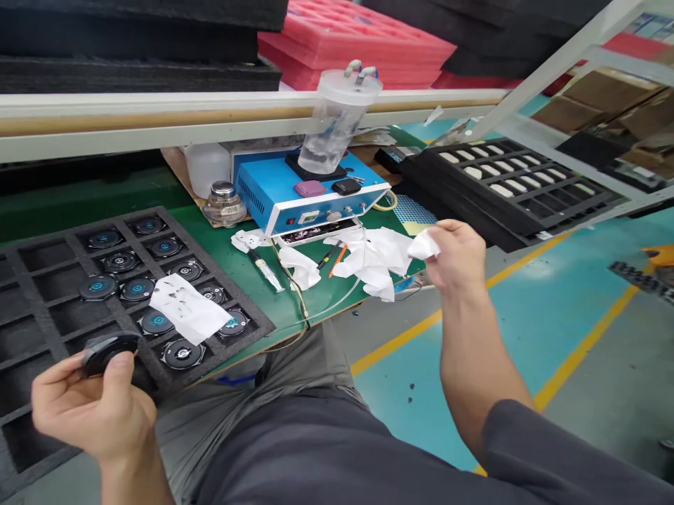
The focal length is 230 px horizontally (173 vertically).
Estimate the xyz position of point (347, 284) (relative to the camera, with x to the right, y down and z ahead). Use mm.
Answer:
(18, 83, 462)

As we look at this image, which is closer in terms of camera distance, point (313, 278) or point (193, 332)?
point (193, 332)

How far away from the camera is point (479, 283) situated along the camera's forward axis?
0.355 metres

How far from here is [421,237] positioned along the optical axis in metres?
0.383

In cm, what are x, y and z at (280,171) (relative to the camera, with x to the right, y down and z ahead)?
(-9.7, -18.7, 38.6)

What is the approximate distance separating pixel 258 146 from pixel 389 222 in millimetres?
386

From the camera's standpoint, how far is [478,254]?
1.175 ft

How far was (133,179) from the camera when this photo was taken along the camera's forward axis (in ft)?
1.380

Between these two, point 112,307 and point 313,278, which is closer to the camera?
point 112,307

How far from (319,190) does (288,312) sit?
276mm

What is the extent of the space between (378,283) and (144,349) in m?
0.401

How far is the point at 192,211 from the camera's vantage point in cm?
41.7

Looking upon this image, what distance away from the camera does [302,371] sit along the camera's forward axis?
0.492 metres

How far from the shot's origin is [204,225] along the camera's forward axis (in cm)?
41.3

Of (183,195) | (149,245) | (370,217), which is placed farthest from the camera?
(370,217)

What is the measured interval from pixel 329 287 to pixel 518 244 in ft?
1.281

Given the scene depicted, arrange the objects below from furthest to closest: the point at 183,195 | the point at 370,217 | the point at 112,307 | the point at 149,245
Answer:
1. the point at 370,217
2. the point at 183,195
3. the point at 149,245
4. the point at 112,307

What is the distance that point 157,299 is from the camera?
26.6 cm

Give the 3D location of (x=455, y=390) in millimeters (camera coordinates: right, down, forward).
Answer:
(156, 251, 357)

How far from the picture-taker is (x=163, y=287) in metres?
0.277

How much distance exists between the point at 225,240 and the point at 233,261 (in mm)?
61

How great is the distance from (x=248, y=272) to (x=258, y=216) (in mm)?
142

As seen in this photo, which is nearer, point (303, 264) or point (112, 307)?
point (112, 307)
